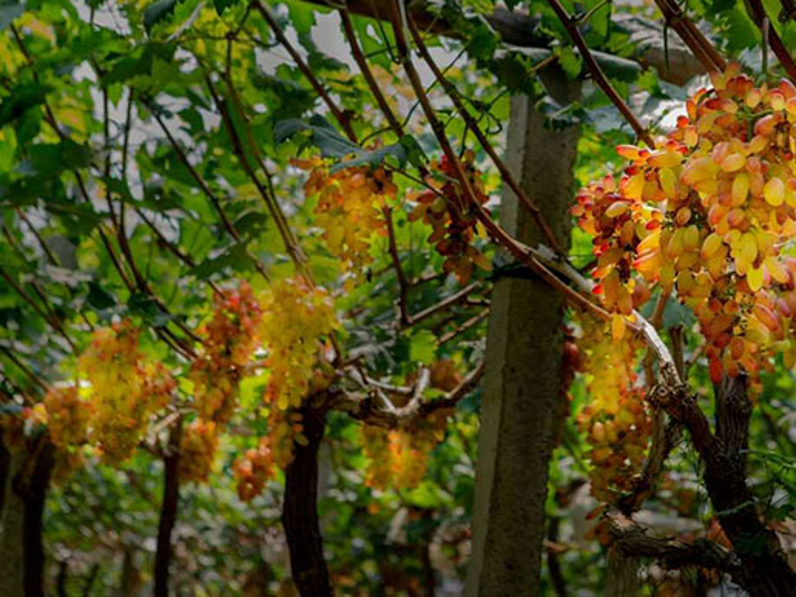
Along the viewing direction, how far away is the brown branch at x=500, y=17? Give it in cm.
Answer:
251.8 cm
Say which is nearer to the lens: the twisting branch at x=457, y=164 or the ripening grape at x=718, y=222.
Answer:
The ripening grape
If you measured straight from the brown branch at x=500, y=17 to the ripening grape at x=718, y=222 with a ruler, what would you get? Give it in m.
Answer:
1.171 m
